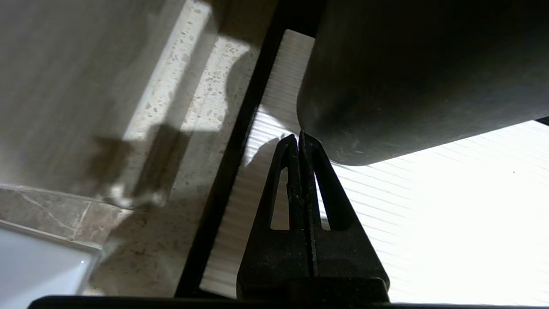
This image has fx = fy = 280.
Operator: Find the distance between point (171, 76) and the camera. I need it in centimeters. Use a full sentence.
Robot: Point (171, 76) is at a depth of 16 cm.
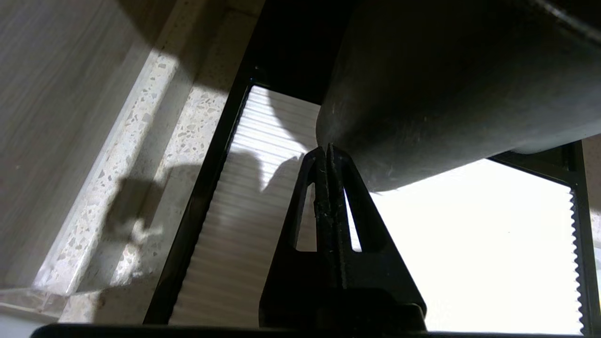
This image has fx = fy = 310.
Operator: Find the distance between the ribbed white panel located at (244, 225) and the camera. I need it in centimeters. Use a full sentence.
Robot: The ribbed white panel located at (244, 225) is at a depth of 15 cm.
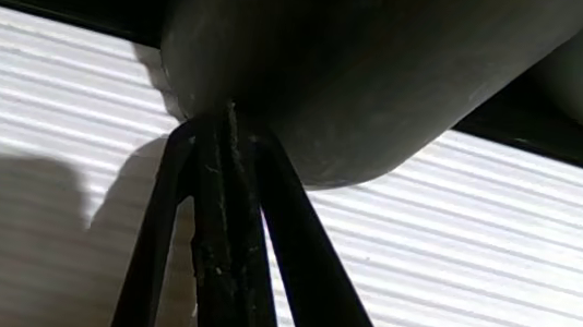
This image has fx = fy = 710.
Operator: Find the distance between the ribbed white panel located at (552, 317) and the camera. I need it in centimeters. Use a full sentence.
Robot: The ribbed white panel located at (552, 317) is at a depth of 17 cm.
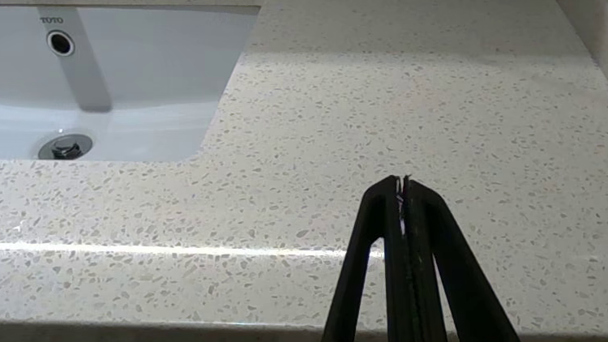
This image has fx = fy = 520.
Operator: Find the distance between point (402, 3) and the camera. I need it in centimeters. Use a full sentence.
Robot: Point (402, 3) is at a depth of 51 cm.
